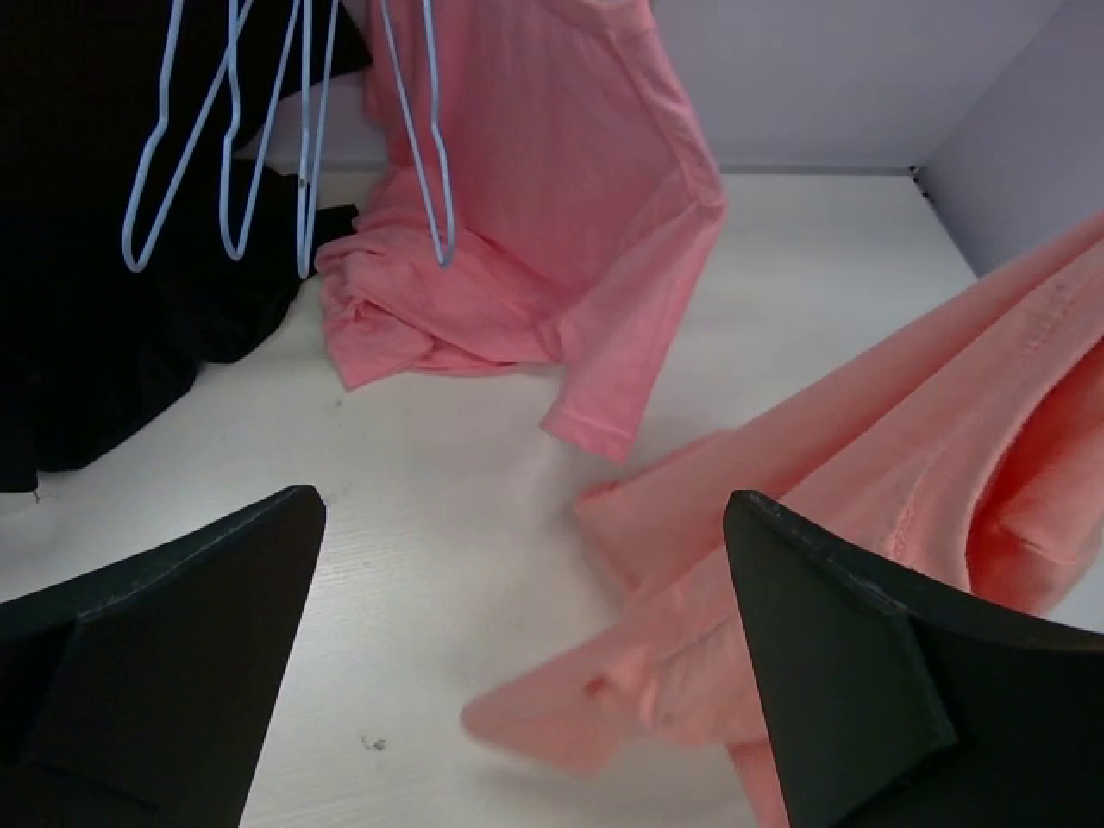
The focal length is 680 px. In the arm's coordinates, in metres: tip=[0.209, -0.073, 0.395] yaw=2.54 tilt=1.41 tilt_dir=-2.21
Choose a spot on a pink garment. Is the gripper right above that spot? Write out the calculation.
Pink garment: pixel (589, 190)
Going straight down, the gripper lands at: (413, 715)
Error right in the image ≈ 0.079 m
Error up in the image ≈ 0.333 m
Image right, in the arm's axes = (cos(yaw), sin(yaw)) = (cos(2.54), sin(2.54)) = (-0.824, 0.566)
Image up, in the arm's axes = (-sin(yaw), cos(yaw)) = (-0.566, -0.824)
Move = error right * image right + error up * image up = 0.079 * (-0.824, 0.566) + 0.333 * (-0.566, -0.824) = (-0.254, -0.230) m
Target = tip + move = (0.209, -0.073) + (-0.254, -0.230) = (-0.045, -0.303) m
Length of the move = sqrt((-0.254)^2 + (-0.230)^2) = 0.343 m
Lined up (within 0.02 m)? 0.343 >= 0.02, so no
